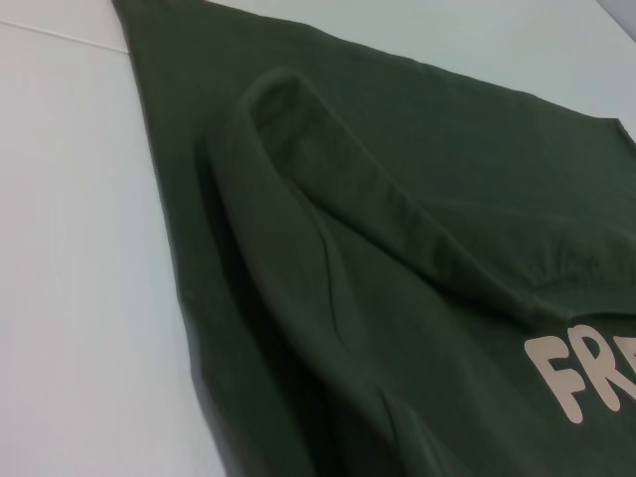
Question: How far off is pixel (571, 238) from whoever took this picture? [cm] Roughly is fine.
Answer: around 43cm

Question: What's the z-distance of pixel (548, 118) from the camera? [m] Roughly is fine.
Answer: around 0.57m

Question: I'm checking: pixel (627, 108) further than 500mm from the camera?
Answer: yes

